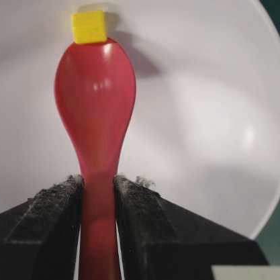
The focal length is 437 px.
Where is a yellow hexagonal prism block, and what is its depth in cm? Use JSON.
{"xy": [89, 27], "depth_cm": 18.0}
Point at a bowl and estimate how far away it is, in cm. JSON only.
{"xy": [215, 121], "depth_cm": 20.4}
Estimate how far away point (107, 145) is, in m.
0.170
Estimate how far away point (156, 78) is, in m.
0.214
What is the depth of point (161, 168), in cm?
22.4
